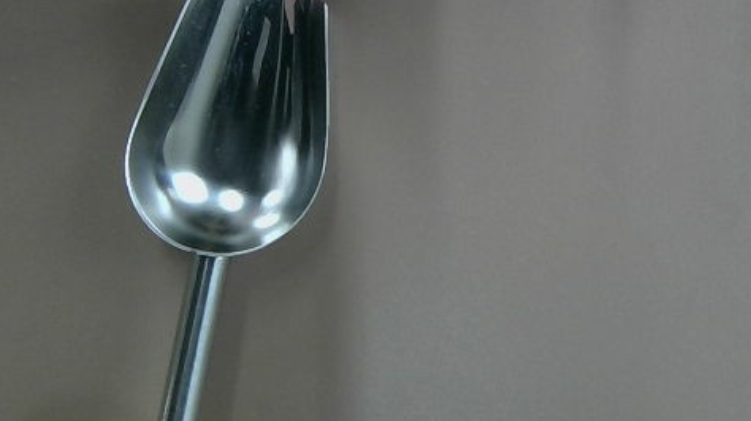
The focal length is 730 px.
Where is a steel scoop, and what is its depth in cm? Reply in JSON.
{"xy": [233, 146], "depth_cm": 36.6}
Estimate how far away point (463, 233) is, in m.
0.40
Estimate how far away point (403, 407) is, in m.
0.41
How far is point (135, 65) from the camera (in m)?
0.40
